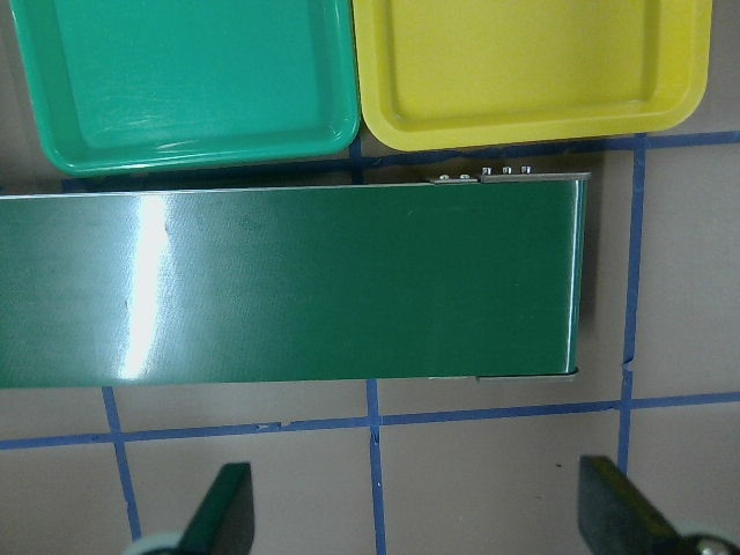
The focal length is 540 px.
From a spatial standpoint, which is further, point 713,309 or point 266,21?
point 713,309

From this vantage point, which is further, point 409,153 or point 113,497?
point 113,497

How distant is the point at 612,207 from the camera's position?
1.507 feet

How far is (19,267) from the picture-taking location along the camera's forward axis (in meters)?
0.400

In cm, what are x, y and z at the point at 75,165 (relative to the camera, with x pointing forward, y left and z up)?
(42.5, 23.5, 8.9)

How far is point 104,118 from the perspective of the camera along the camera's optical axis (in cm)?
43.8

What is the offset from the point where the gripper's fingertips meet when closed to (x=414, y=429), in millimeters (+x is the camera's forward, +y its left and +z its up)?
(351, -28, -87)

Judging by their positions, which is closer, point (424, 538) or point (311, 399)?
point (311, 399)

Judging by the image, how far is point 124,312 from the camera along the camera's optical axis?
0.409 metres

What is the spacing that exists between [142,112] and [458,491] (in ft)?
1.470

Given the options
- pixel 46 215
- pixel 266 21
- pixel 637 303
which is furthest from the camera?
pixel 637 303

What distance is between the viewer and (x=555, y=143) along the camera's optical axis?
44.5cm

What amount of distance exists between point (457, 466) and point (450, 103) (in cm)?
33.6

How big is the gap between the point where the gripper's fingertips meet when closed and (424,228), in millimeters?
253

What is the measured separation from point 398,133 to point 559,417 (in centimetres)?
30.5

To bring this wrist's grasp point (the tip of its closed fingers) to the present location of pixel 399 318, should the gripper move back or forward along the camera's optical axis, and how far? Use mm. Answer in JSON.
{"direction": "forward", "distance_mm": 249}

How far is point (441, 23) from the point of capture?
423 millimetres

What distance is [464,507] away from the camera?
0.533 m

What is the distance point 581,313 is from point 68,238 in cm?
42.5

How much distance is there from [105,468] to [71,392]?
0.276 feet

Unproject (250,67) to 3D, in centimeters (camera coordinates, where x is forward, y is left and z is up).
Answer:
(42.8, 9.7, 16.7)

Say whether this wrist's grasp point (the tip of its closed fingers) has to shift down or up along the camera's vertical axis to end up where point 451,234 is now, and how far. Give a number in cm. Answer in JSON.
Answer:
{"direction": "up", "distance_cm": 9.0}

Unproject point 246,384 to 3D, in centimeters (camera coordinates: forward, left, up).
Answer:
(49.9, 11.6, -9.9)

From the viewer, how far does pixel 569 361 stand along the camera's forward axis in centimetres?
41.8

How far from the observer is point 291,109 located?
437mm

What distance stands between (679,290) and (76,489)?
59.9 centimetres

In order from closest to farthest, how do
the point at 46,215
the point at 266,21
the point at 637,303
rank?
the point at 46,215 → the point at 266,21 → the point at 637,303
